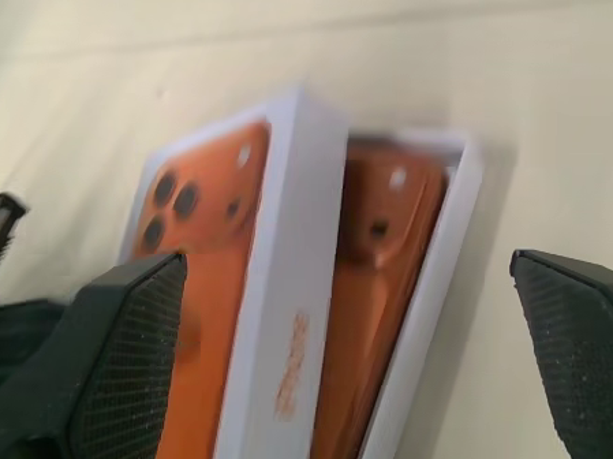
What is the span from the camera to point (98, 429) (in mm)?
63

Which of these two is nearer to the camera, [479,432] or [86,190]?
[479,432]

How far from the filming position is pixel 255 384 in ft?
0.469

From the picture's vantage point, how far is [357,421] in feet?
0.504

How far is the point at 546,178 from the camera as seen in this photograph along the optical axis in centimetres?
18.1

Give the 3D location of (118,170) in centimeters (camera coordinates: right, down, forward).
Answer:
(-11.1, -3.5, 31.7)

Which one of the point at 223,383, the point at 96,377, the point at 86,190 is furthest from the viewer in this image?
the point at 86,190

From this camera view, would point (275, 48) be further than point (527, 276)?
Yes

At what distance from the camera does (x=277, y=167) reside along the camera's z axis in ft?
0.556

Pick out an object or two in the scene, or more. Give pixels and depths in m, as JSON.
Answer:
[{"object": "white box", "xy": [449, 226], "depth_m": 0.176}, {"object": "orange phone", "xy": [388, 226], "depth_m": 0.175}]

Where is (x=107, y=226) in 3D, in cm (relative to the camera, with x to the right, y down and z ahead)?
(-10.9, -0.2, 29.4)

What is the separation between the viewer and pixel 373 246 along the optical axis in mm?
175

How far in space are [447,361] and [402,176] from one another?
0.061 meters

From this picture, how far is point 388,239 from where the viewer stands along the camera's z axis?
173 mm

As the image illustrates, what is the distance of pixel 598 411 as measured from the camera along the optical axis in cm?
7.5

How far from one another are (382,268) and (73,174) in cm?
24.9

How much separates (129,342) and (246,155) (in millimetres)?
122
